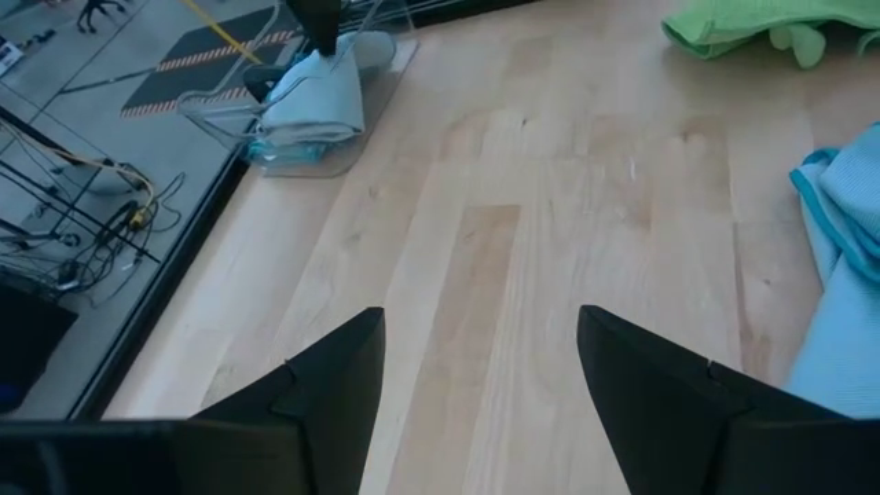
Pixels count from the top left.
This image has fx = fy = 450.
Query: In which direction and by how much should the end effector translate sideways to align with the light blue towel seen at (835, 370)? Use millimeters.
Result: 174 millimeters right
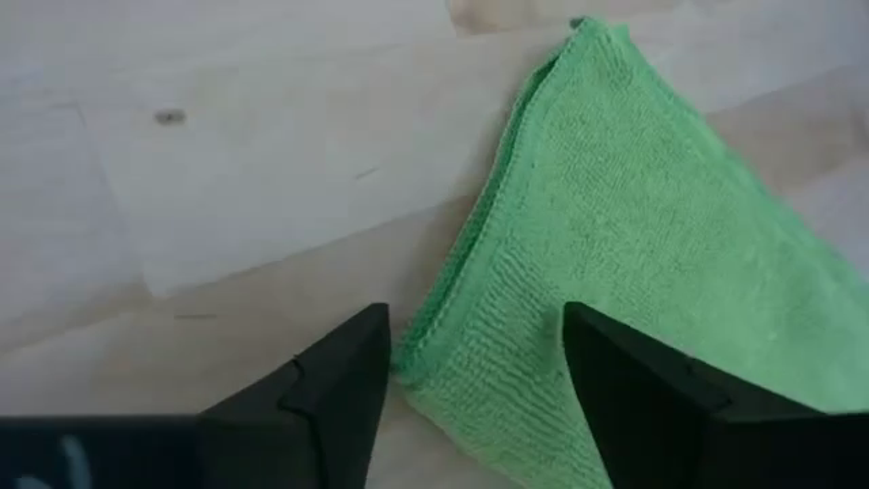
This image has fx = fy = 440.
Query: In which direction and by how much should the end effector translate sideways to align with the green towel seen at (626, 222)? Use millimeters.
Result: 53 millimeters right
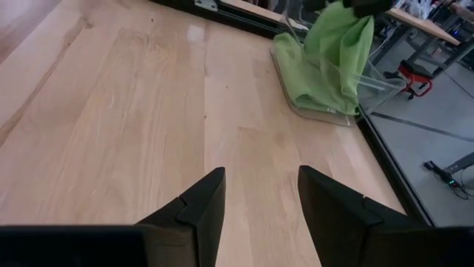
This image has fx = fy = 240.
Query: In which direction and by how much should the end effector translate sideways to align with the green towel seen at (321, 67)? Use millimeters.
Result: 134 millimeters right
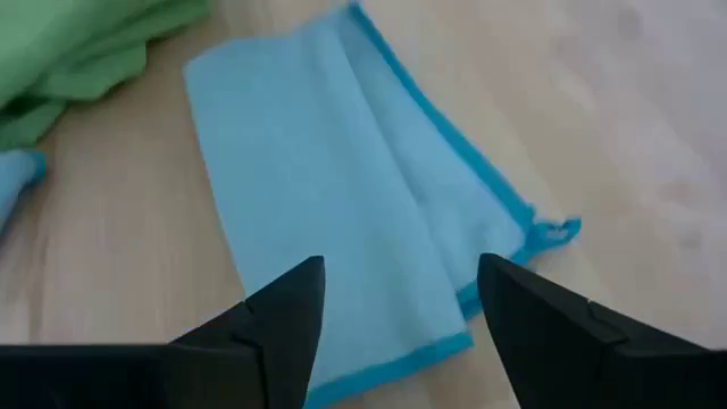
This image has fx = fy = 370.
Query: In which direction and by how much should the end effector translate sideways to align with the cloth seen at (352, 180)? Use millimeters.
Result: 17 millimeters left
